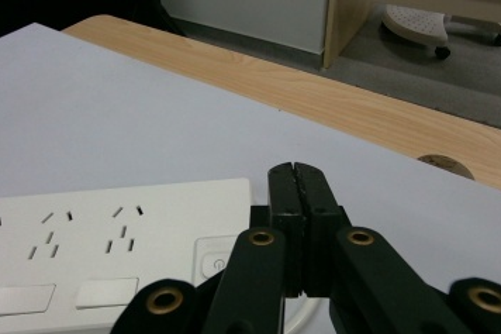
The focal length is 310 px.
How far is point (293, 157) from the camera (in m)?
0.245
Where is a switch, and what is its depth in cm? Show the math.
Pixel: (17, 299)
Endpoints: (19, 286), (22, 313)
Size in the image = sqrt((22 - 19)^2 + (313 - 286)^2) = 27 px
Physical size: about 1.4 cm
Distance from the camera = focal length * physical size / size in the image = 310 * 1.4 / 27 = 16.1 cm
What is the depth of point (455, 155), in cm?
26.8
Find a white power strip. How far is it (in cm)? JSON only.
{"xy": [69, 250], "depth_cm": 17.3}
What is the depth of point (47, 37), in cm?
40.4
